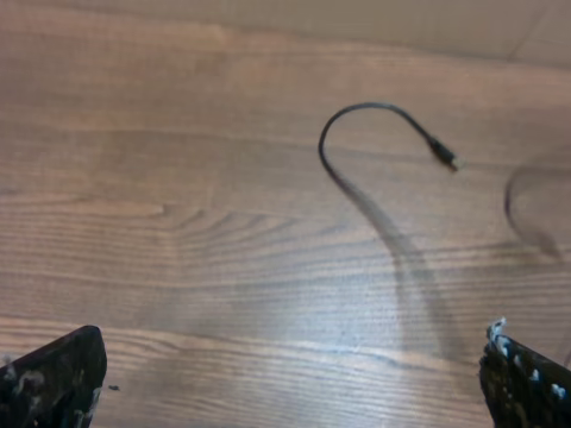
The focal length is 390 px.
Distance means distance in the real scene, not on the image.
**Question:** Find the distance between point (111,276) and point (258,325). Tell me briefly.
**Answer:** About 0.147 metres, straight-line.

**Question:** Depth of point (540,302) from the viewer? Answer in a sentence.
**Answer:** I'd estimate 0.378 metres.

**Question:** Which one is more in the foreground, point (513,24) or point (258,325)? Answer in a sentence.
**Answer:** Point (258,325) is nearer.

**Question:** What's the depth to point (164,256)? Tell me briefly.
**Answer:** 0.380 metres from the camera.

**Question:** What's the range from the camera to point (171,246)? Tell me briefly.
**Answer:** Estimated at 0.384 metres.

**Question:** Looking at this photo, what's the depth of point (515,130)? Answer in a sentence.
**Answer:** Its depth is about 0.457 metres.

